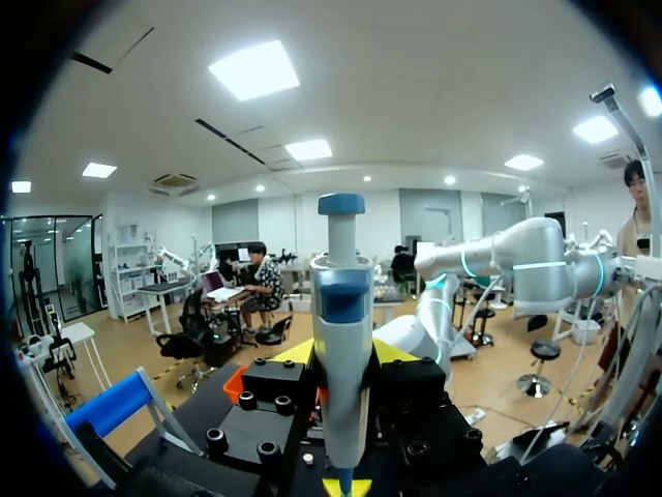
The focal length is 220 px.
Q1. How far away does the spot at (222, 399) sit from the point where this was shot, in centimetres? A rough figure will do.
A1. 56

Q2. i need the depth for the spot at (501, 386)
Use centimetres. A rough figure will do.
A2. 134

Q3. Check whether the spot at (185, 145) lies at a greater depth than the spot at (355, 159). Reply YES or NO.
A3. NO

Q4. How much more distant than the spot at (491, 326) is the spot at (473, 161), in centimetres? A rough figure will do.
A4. 52

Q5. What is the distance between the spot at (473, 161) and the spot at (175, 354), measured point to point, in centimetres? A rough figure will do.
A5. 487

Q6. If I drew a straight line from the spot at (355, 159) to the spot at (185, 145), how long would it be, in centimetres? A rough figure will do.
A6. 272

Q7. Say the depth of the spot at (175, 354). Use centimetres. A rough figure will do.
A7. 130

